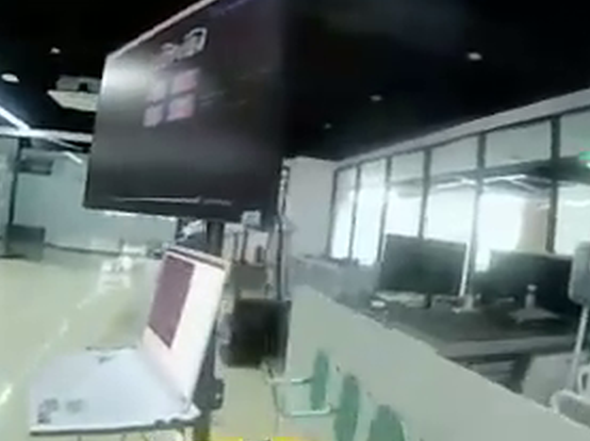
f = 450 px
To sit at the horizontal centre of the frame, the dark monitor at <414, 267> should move left.
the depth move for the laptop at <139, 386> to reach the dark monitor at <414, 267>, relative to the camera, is farther
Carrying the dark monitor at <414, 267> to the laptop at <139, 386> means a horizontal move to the left in the frame.
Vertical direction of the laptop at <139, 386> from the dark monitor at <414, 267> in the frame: down
